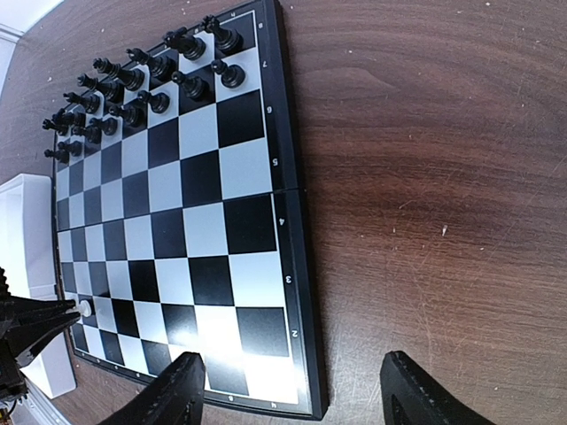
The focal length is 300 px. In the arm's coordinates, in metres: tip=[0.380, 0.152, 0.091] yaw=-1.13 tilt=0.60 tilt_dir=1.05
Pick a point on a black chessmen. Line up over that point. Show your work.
Black chessmen: pixel (133, 79)
Spot straight below the gripper: (342, 312)
Error right in the picture ≈ -0.149 m
Error up in the picture ≈ 0.169 m
Picture right, in the arm's axes = (cos(yaw), sin(yaw)) = (cos(-1.13), sin(-1.13)) = (0.427, -0.904)
Picture up, in the arm's axes = (-sin(yaw), cos(yaw)) = (0.904, 0.427)
Move = error right · picture right + error up · picture up = -0.149 · (0.427, -0.904) + 0.169 · (0.904, 0.427) = (0.089, 0.207) m
Target = tip + move = (0.380, 0.152) + (0.089, 0.207) = (0.469, 0.359) m
Length of the move = √(0.089² + 0.207²) = 0.225 m
Lined up before the move (within 0.02 m)? 0.225 ≥ 0.02, so no
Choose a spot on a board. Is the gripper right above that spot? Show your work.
Board: pixel (182, 230)
Spot straight below the gripper: (342, 312)
Error right in the picture ≈ -0.100 m
Error up in the picture ≈ 0.049 m
Picture right, in the arm's axes = (cos(yaw), sin(yaw)) = (cos(-1.13), sin(-1.13)) = (0.427, -0.904)
Picture up, in the arm's axes = (-sin(yaw), cos(yaw)) = (0.904, 0.427)
Move = error right · picture right + error up · picture up = -0.100 · (0.427, -0.904) + 0.049 · (0.904, 0.427) = (0.002, 0.111) m
Target = tip + move = (0.380, 0.152) + (0.002, 0.111) = (0.382, 0.263) m
Length of the move = √(0.002² + 0.111²) = 0.111 m
Lined up (within 0.02 m)? 0.111 ≥ 0.02, so no
